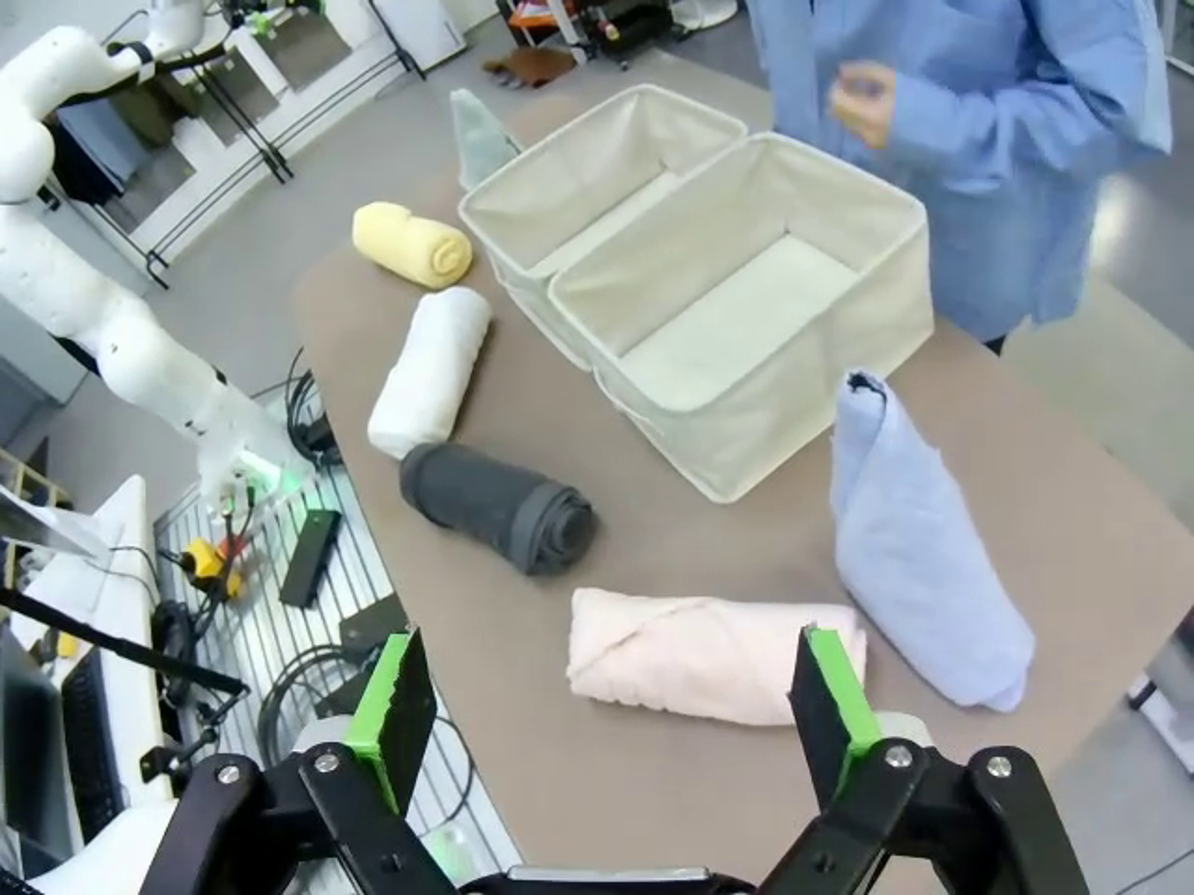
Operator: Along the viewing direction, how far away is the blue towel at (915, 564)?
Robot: 15.9 in.
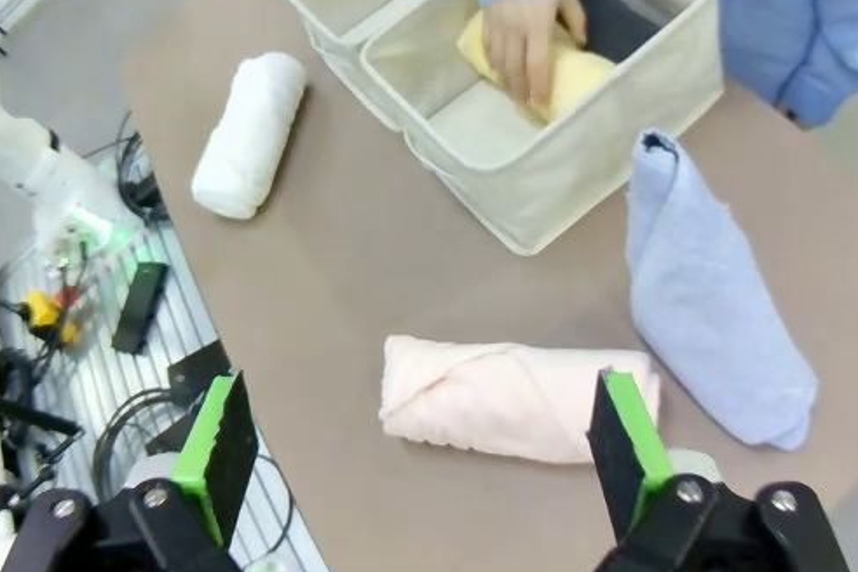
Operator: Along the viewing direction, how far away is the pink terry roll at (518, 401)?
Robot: 17.4 in.
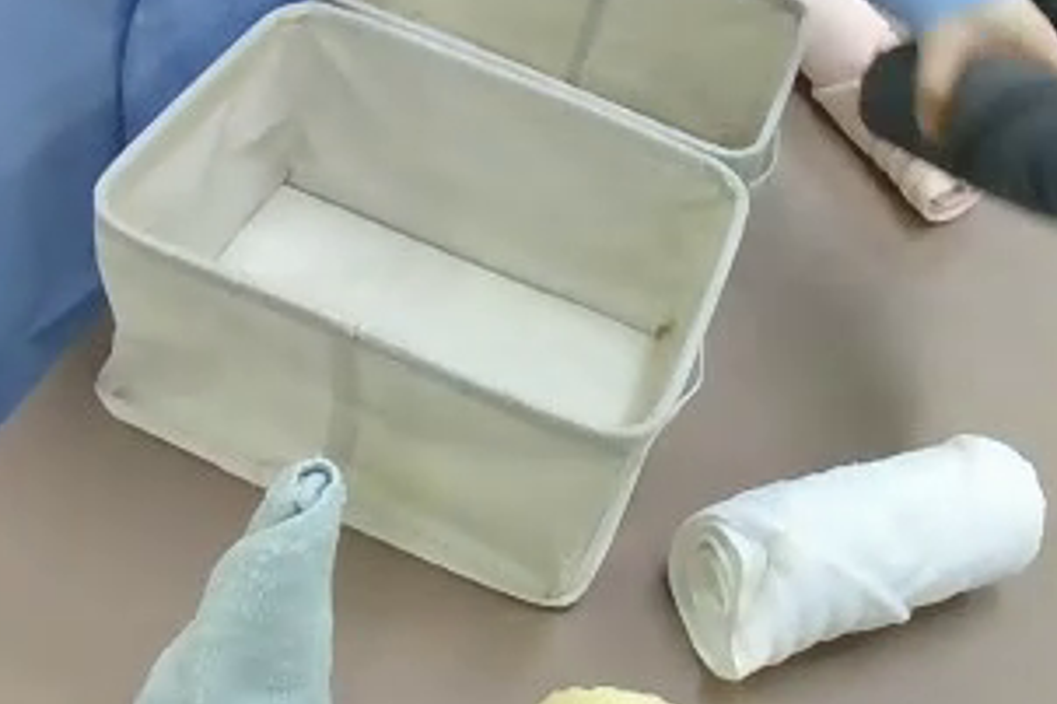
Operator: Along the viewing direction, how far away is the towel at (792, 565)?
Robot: 23.5 in.
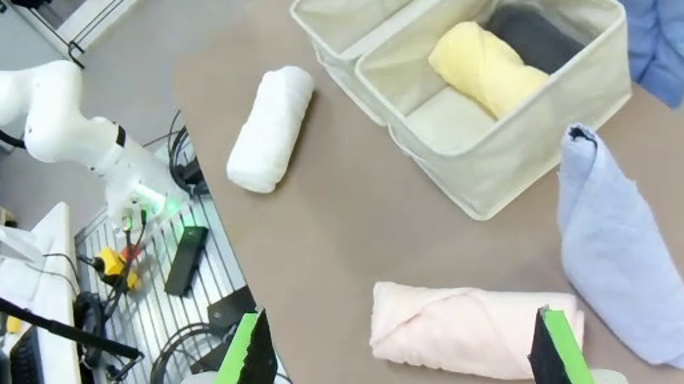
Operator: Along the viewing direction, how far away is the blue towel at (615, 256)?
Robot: 15.8 in.
